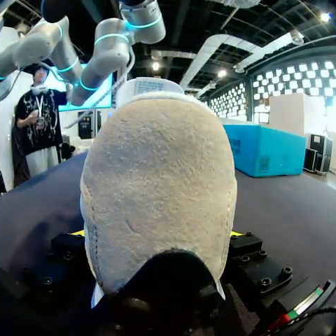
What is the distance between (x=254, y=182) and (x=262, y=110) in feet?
20.84

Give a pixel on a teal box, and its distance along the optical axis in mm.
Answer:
(263, 148), 339 mm

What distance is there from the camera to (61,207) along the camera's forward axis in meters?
0.18

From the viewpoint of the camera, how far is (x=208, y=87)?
6.59 m

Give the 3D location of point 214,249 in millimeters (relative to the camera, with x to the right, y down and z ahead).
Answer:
(20, 33, 51)

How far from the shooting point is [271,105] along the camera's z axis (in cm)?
441.0

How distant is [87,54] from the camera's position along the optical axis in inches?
130.29

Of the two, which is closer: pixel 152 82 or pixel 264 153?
pixel 152 82

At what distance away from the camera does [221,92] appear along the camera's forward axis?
21.484 ft

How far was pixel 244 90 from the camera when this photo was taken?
5.41 metres

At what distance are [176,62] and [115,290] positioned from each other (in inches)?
266.04

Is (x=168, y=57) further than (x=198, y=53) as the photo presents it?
Yes

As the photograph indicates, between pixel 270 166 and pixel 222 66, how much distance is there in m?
6.61

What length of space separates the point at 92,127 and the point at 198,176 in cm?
461.6

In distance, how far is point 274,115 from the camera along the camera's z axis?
171.91 inches

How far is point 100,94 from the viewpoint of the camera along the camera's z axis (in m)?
1.54

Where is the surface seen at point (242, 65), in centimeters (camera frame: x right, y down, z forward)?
(299.9, -401.0, 419.5)

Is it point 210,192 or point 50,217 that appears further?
point 50,217
